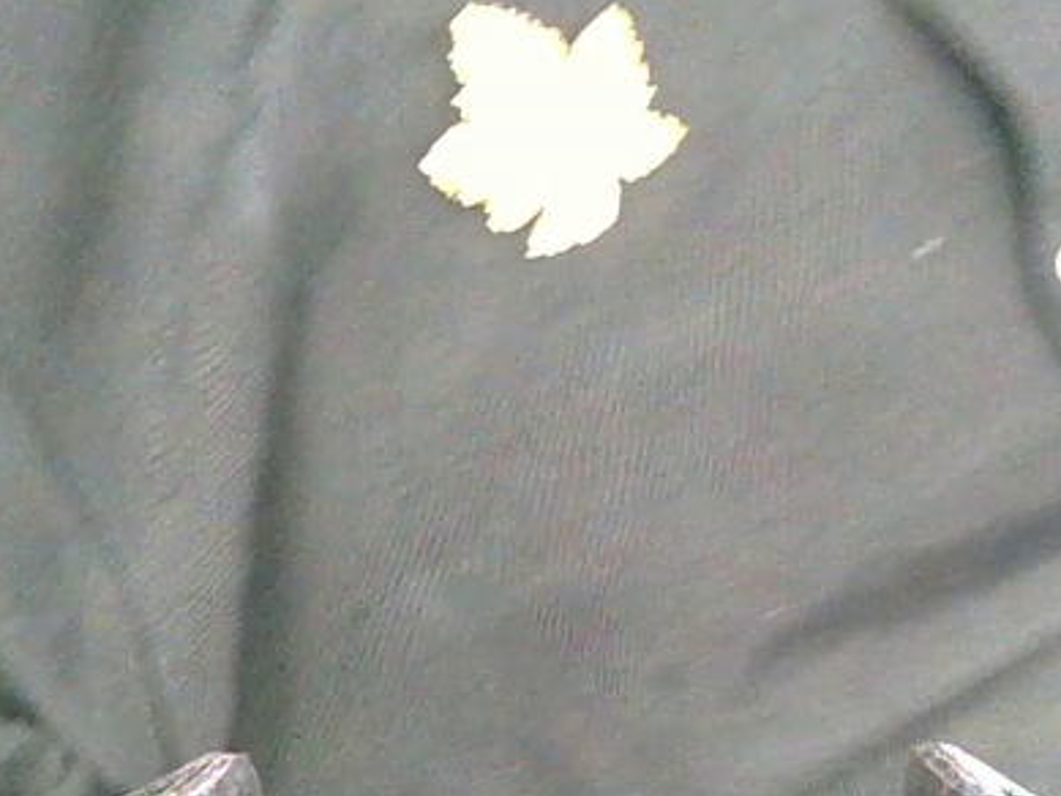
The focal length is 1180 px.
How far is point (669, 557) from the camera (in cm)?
20.2
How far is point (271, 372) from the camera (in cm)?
18.9
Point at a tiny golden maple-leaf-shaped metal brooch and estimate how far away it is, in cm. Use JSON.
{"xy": [555, 140], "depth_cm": 20.4}
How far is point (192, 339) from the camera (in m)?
0.184
